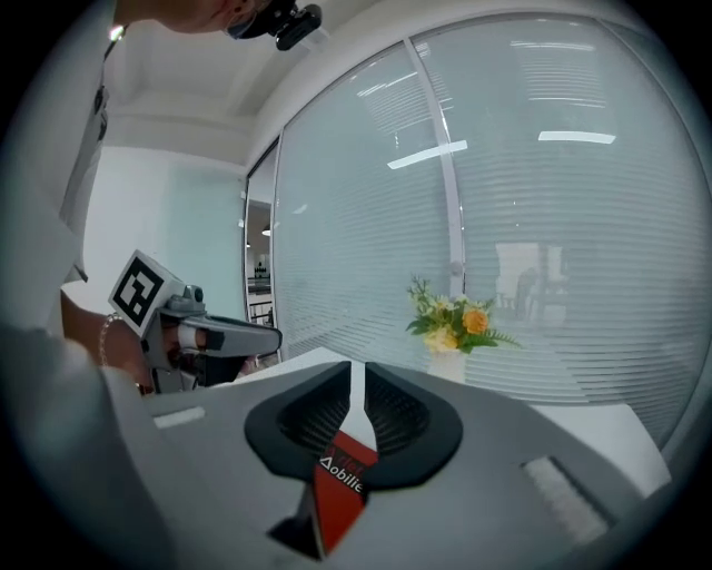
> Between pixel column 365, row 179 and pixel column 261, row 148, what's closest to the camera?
Pixel column 365, row 179
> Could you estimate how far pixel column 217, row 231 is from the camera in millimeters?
1489 mm
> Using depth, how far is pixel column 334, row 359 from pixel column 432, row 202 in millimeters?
673 mm
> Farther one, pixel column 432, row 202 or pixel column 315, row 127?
Pixel column 315, row 127
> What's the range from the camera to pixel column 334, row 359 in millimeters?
649 mm
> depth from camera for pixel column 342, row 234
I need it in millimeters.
682 mm
